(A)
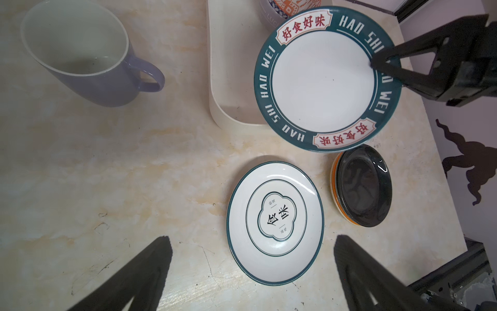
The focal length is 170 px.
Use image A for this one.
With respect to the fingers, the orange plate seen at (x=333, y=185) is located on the right.
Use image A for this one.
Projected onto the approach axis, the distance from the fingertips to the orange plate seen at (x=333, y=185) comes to 8in.
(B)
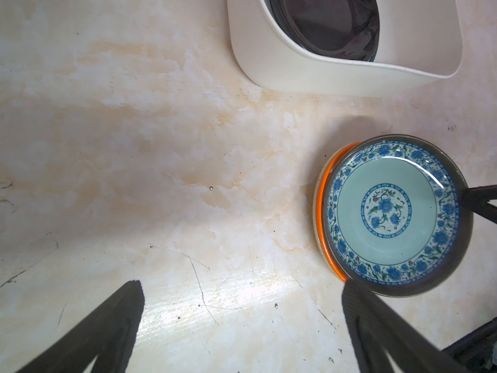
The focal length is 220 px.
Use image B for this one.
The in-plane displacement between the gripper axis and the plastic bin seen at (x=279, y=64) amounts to 1in right and 3in up.
